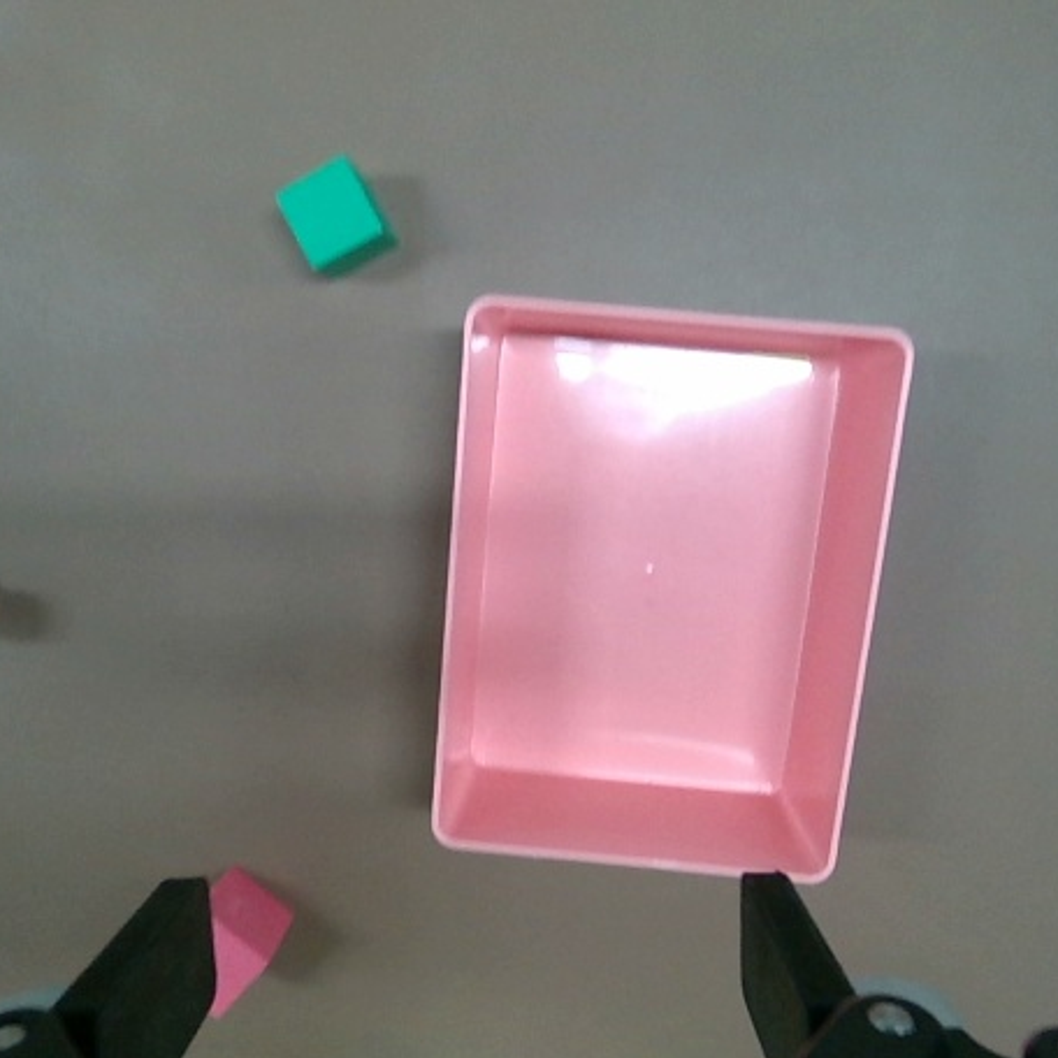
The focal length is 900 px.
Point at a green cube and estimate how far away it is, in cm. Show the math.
Location: (332, 214)
Edges: (297, 239), (372, 197)
Size in pixels = sqrt((372 - 297)**2 + (239 - 197)**2) = 86 px
Actual size ~ 5.1 cm
Depth = focal length * actual size / size in pixels = 900 * 5.1 / 86 = 53.4 cm
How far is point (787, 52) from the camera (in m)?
0.542
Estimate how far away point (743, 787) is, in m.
0.628
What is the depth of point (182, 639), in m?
0.633
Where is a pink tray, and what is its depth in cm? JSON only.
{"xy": [674, 486], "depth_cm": 59.3}
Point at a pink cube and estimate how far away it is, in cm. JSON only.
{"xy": [249, 917], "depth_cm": 63.2}
